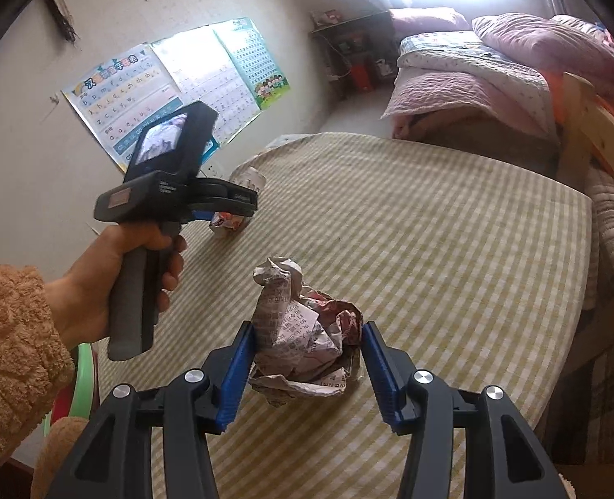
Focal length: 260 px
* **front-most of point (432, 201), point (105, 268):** Point (105, 268).
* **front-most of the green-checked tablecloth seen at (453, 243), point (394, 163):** The green-checked tablecloth seen at (453, 243).
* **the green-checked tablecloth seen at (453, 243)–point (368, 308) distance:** 8.4 cm.
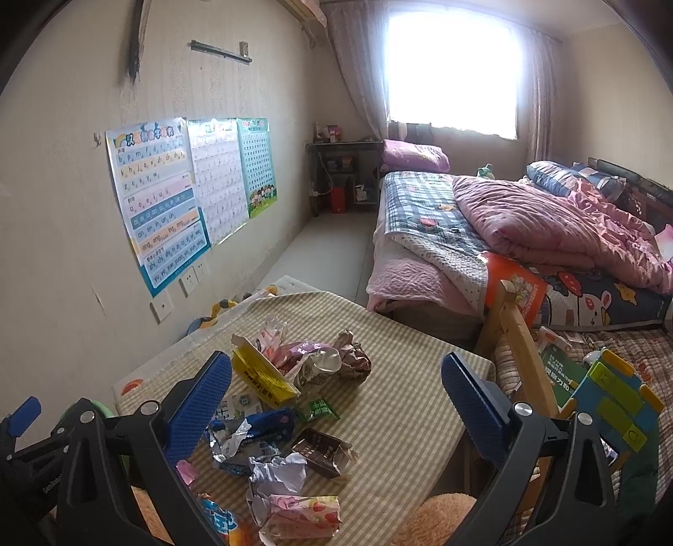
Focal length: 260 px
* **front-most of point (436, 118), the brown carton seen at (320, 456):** The brown carton seen at (320, 456).
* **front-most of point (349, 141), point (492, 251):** Point (492, 251).
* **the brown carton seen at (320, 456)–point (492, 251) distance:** 69.5 cm.
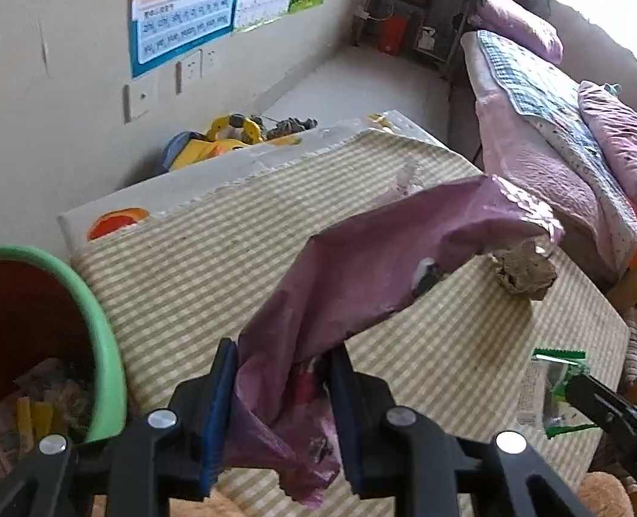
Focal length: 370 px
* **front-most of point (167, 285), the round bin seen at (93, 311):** The round bin seen at (93, 311).
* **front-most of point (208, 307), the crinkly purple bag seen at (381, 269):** The crinkly purple bag seen at (381, 269).
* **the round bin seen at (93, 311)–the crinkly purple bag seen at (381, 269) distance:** 21.9 cm.
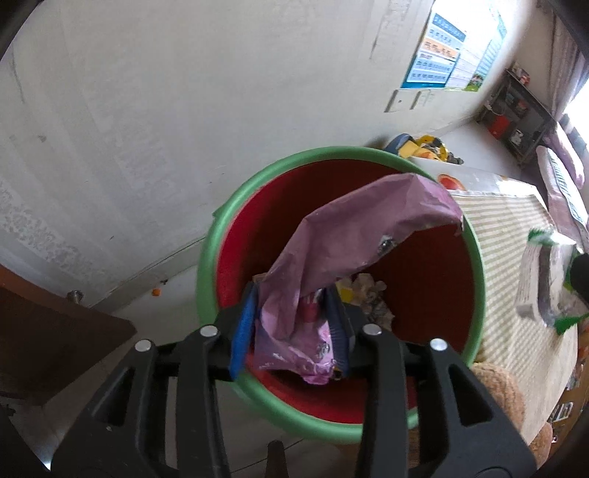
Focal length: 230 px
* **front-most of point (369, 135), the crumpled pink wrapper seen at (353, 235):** The crumpled pink wrapper seen at (353, 235).
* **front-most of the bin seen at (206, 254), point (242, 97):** The bin seen at (206, 254).
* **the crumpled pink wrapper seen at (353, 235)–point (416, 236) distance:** 17.4 cm.
